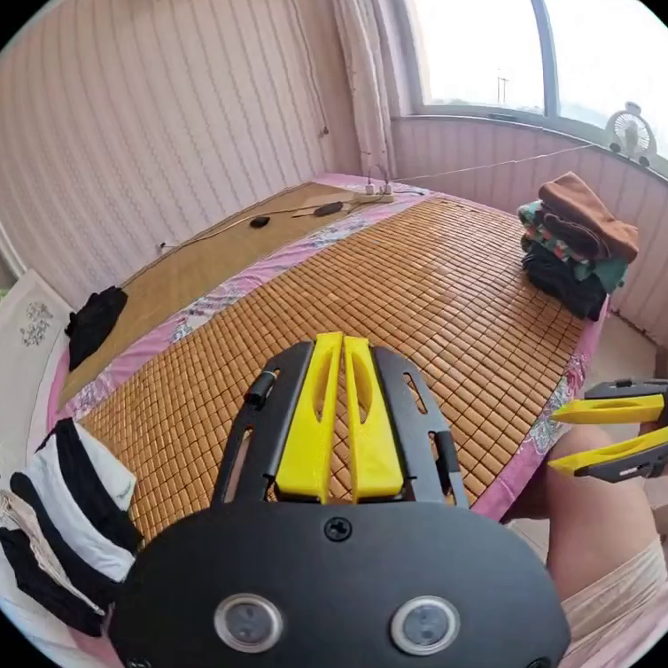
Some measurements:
(1) What's the camera's distance to pixel [290, 462]?
Solution: 2.6 inches
(2) dist pixel [412, 332] to pixel [290, 462]?
Solution: 19.8 inches
(3) How far back from the lens is pixel [453, 123]?
Solution: 41.9 inches
(4) What distance separates pixel [268, 438] from the camera?
Solution: 2.8 inches
